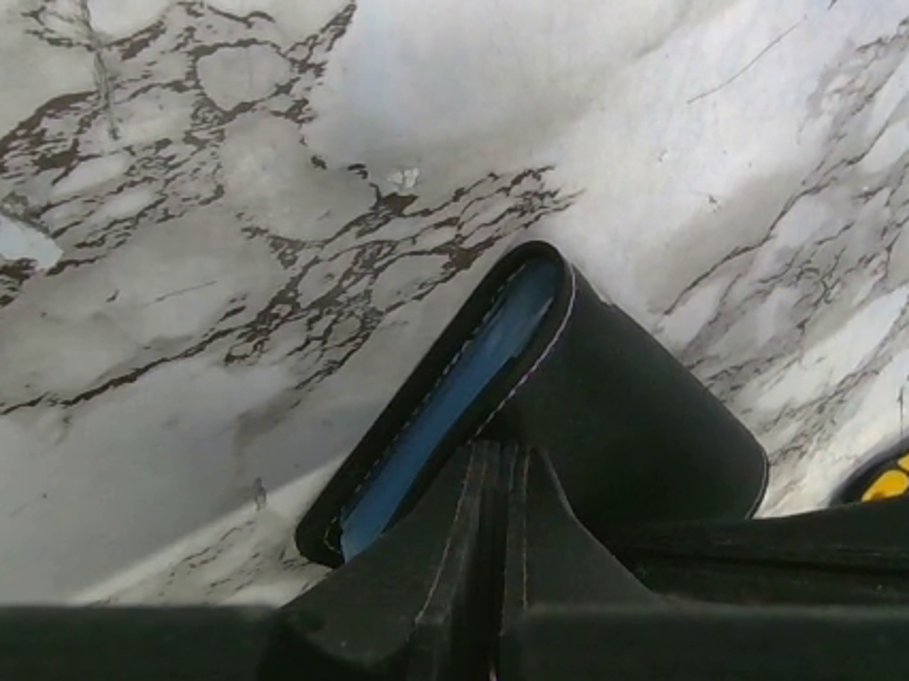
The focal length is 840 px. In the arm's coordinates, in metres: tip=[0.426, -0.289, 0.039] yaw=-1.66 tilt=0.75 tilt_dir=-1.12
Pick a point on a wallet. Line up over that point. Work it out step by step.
Wallet: at (539, 364)
Where the gripper would land: (439, 416)
Error right in the picture ≈ 0.010 m
Error up in the picture ≈ 0.016 m
Picture right, in the arm's axes = (cos(yaw), sin(yaw)) = (cos(-1.66), sin(-1.66)) = (-0.089, -0.996)
Picture up, in the arm's axes = (-sin(yaw), cos(yaw)) = (0.996, -0.089)
Move = error right · picture right + error up · picture up = 0.010 · (-0.089, -0.996) + 0.016 · (0.996, -0.089) = (0.015, -0.011) m
Goal = tip + move = (0.426, -0.289) + (0.015, -0.011) = (0.441, -0.300) m
Distance to move = √(0.015² + (-0.011)²) = 0.019 m
Lined up before the move (within 0.02 m)? 0.019 < 0.02, so yes
